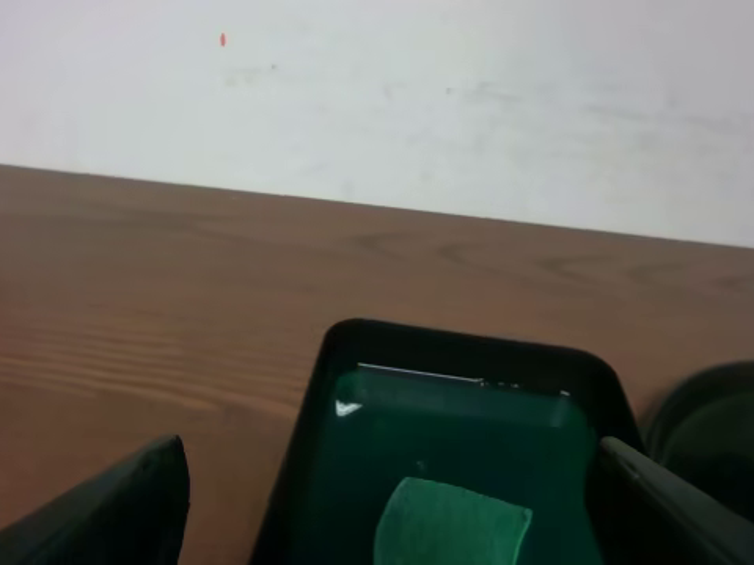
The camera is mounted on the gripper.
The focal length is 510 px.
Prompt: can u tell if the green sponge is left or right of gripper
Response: right

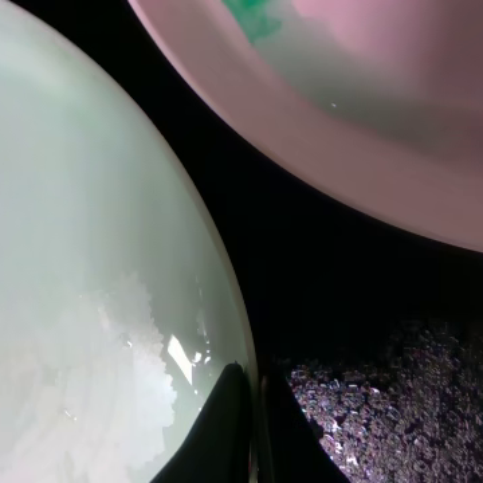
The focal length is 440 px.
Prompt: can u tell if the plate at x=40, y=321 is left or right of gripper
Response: left

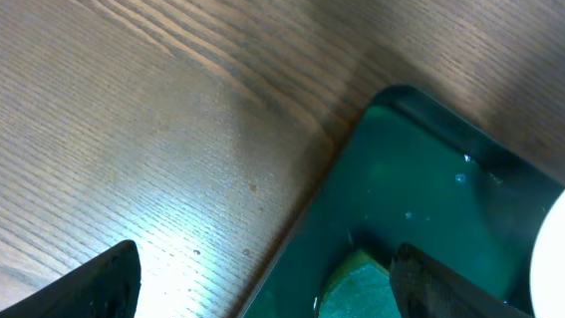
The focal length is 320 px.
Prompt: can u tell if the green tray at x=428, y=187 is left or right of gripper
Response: right

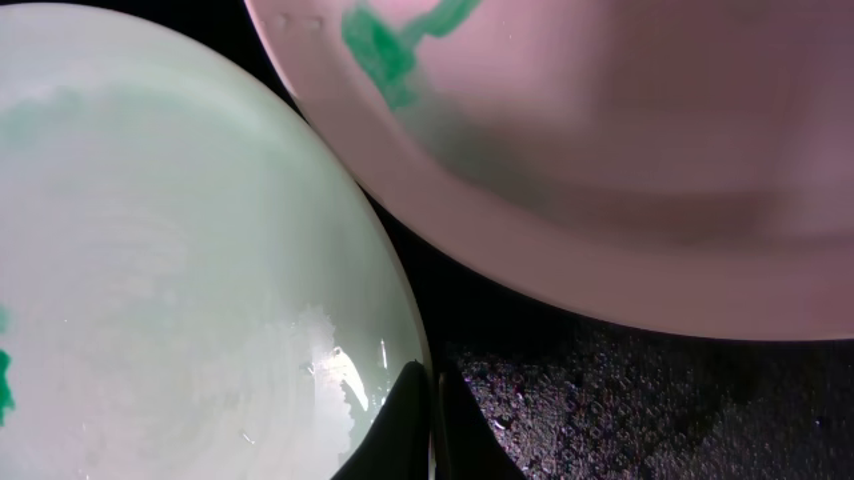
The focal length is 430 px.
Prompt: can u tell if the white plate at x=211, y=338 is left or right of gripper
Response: left

